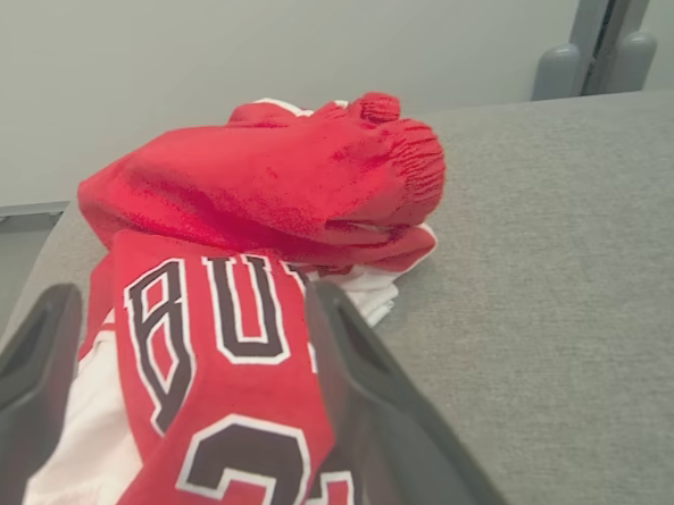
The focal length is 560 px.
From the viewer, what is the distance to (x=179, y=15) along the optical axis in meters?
0.571

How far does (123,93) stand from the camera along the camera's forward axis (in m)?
0.650

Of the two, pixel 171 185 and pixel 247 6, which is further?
pixel 247 6

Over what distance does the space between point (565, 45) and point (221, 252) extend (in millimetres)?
527

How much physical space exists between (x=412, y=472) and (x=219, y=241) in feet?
0.588

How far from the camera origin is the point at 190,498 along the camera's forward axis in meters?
0.159

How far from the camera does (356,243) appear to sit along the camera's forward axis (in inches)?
8.98

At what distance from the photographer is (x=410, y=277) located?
1.014 ft

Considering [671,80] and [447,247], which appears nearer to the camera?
[447,247]

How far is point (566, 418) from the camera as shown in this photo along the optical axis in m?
0.257

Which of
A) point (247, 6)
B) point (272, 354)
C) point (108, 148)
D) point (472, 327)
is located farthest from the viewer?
point (108, 148)

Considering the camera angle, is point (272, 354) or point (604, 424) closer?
point (272, 354)

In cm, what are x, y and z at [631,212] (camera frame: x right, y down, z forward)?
(15.1, -2.2, 33.6)

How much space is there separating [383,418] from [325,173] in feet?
0.519

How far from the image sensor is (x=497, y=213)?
340 mm

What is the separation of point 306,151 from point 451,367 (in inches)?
4.66

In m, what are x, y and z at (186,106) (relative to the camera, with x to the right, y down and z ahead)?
(-0.182, -0.181, 0.666)

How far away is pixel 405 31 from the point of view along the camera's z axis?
0.600 metres

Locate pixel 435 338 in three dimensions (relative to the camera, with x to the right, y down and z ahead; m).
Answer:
(0.044, 0.040, 0.283)

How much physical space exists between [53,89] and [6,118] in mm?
102

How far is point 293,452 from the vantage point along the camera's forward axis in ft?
0.557

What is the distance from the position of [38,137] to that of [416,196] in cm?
66.8

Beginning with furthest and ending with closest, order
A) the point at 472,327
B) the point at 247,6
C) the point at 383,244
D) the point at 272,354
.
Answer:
1. the point at 247,6
2. the point at 472,327
3. the point at 383,244
4. the point at 272,354
